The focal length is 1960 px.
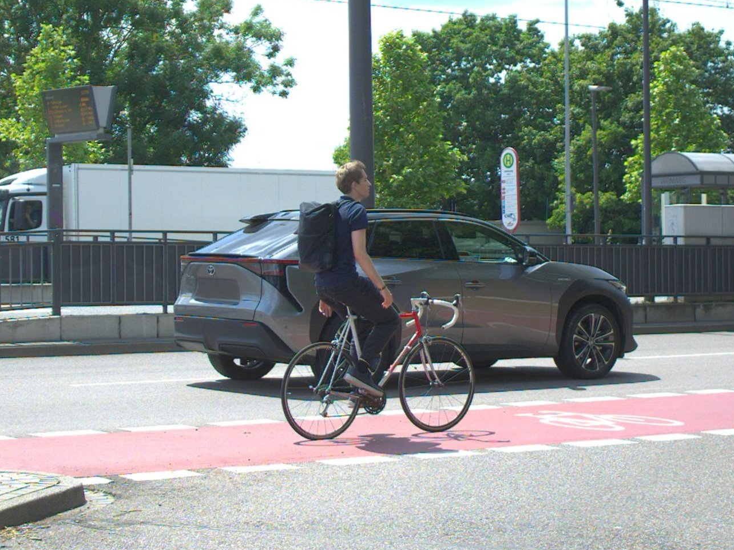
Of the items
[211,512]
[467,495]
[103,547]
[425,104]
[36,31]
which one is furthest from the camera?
[36,31]

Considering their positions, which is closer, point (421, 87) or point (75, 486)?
point (75, 486)

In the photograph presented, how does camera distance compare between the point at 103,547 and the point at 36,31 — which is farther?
the point at 36,31

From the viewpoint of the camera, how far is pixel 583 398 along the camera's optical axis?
56.0ft

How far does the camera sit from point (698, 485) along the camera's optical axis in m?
11.7

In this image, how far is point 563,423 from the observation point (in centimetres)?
1504

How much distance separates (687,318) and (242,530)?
18613 mm

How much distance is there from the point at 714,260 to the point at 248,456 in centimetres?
1649

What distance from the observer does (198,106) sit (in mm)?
70452

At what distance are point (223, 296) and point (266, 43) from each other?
58.6m

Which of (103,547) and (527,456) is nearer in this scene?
(103,547)

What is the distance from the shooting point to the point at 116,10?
231ft

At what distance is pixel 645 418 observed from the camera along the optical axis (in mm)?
15509

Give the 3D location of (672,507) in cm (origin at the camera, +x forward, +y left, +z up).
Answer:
(1075, -167, -126)

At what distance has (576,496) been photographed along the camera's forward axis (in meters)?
11.2

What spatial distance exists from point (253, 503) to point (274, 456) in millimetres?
2082

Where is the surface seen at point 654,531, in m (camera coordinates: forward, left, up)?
(9.98, -1.46, -1.29)

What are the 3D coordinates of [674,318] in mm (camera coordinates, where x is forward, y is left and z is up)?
(27374, -4278, -599)

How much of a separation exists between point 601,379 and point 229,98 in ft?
172

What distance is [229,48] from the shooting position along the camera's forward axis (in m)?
71.4

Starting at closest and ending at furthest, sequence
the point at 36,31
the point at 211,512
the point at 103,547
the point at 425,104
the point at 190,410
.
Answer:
the point at 103,547 < the point at 211,512 < the point at 190,410 < the point at 425,104 < the point at 36,31

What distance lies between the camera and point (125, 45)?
71.7 m

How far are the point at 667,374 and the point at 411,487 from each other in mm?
8950
